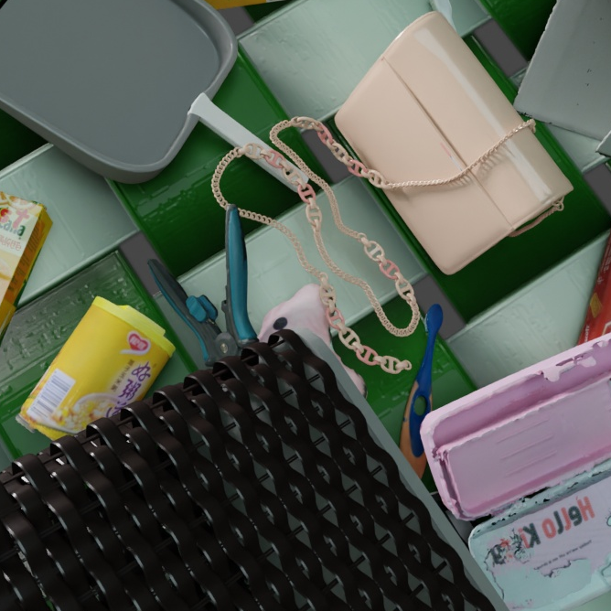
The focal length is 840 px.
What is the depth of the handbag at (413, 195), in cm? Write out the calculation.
Opposite edges: (326, 313), (534, 124)
Physical size parallel to the image plane ≈ 19.0 cm
Size in pixels = √((534 - 326)² + (313 - 124)²) = 281 px
Depth = focal length · physical size / size in pixels = 840 · 19.0 / 281 = 56.8 cm
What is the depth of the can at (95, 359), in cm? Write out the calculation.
Opposite edges: (138, 311), (50, 440)
Physical size parallel to the image plane ≈ 10.8 cm
Size in pixels = √((138 - 50)² + (440 - 311)²) = 156 px
Depth = focal length · physical size / size in pixels = 840 · 10.8 / 156 = 58.2 cm
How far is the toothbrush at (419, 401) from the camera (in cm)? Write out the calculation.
Opposite edges: (436, 303), (417, 475)
Physical size parallel to the image plane ≈ 12.6 cm
Size in pixels = √((436 - 417)² + (475 - 303)²) = 173 px
Depth = focal length · physical size / size in pixels = 840 · 12.6 / 173 = 61.2 cm
